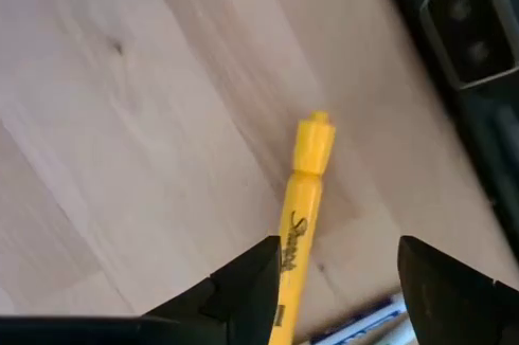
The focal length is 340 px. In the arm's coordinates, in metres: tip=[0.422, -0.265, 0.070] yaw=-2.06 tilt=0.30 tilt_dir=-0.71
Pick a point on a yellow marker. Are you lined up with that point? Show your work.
Yellow marker: pixel (299, 227)
Going straight down, the gripper lands at: (320, 222)
Error right in the image ≈ -0.011 m
Error up in the image ≈ 0.000 m
Image right, in the arm's axes = (cos(yaw), sin(yaw)) = (cos(-2.06), sin(-2.06)) = (-0.470, -0.883)
Image up, in the arm's axes = (-sin(yaw), cos(yaw)) = (0.883, -0.470)
Move = error right * image right + error up * image up = -0.011 * (-0.470, -0.883) + 0.000 * (0.883, -0.470) = (0.005, 0.010) m
Goal = tip + move = (0.422, -0.265) + (0.005, 0.010) = (0.427, -0.255) m
Length of the move = sqrt(0.005^2 + 0.010^2) = 0.011 m
Lined up (within 0.02 m)? 0.011 < 0.02, so yes
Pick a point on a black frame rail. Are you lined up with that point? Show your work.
Black frame rail: pixel (509, 188)
Going straight down, the gripper lands at: (320, 222)
Error right in the image ≈ 0.102 m
Error up in the image ≈ 0.017 m
Image right, in the arm's axes = (cos(yaw), sin(yaw)) = (cos(-2.06), sin(-2.06)) = (-0.470, -0.883)
Image up, in the arm's axes = (-sin(yaw), cos(yaw)) = (0.883, -0.470)
Move = error right * image right + error up * image up = 0.102 * (-0.470, -0.883) + 0.017 * (0.883, -0.470) = (-0.033, -0.098) m
Goal = tip + move = (0.422, -0.265) + (-0.033, -0.098) = (0.389, -0.363) m
Length of the move = sqrt((-0.033)^2 + (-0.098)^2) = 0.103 m
Lined up (within 0.02 m)? 0.103 >= 0.02, so no
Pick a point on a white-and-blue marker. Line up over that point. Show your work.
White-and-blue marker: pixel (349, 330)
Going straight down, the gripper lands at: (320, 222)
Error right in the image ≈ 0.014 m
Error up in the image ≈ -0.056 m
Image right, in the arm's axes = (cos(yaw), sin(yaw)) = (cos(-2.06), sin(-2.06)) = (-0.470, -0.883)
Image up, in the arm's axes = (-sin(yaw), cos(yaw)) = (0.883, -0.470)
Move = error right * image right + error up * image up = 0.014 * (-0.470, -0.883) + (-0.056) * (0.883, -0.470) = (-0.056, 0.014) m
Goal = tip + move = (0.422, -0.265) + (-0.056, 0.014) = (0.366, -0.251) m
Length of the move = sqrt((-0.056)^2 + 0.014^2) = 0.058 m
Lined up before moving (within 0.02 m)? 0.058 >= 0.02, so no
